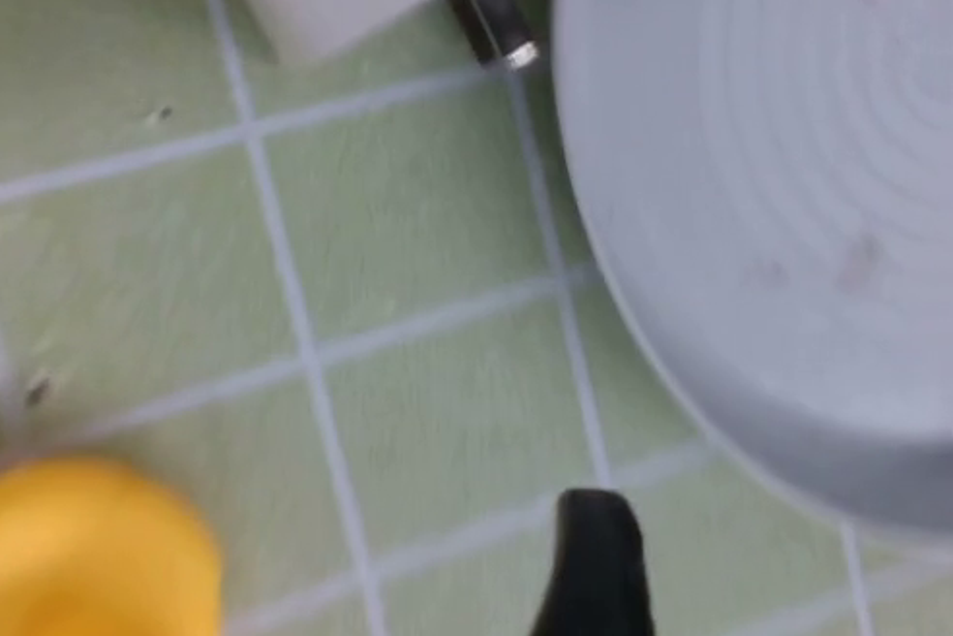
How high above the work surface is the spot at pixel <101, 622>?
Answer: 3.8 centimeters
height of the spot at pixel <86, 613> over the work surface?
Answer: 3.8 centimeters
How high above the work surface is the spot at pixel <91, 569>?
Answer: 3.3 centimeters
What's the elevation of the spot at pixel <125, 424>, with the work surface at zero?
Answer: 0.0 centimeters
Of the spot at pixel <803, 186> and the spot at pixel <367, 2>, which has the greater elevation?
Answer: the spot at pixel <367, 2>
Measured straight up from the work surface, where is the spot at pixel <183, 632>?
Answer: 3.2 centimeters
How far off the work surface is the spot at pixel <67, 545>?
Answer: 3.0 centimeters
